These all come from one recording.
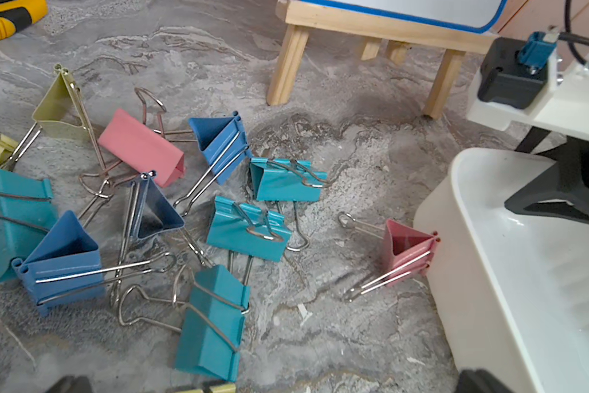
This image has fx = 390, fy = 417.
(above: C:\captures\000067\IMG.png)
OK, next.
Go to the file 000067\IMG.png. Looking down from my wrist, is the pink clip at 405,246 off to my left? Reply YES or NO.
NO
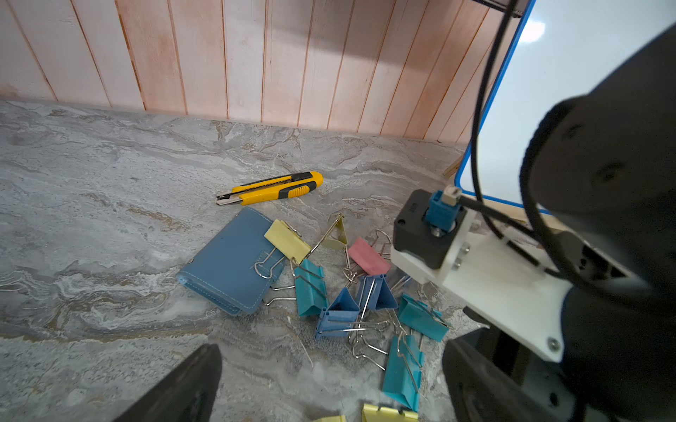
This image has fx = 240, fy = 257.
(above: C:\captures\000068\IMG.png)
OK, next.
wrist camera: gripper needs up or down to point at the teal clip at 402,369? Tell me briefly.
Down, as the camera sees it.
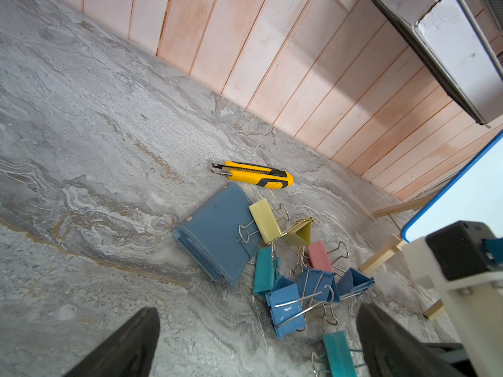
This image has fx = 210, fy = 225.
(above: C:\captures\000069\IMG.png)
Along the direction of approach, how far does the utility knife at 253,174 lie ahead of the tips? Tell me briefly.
23.2 cm along the approach axis.
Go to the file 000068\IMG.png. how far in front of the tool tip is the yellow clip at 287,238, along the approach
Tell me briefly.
Something like 16.0 cm.
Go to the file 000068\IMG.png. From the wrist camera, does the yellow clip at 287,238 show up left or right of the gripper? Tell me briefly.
Left, I think.
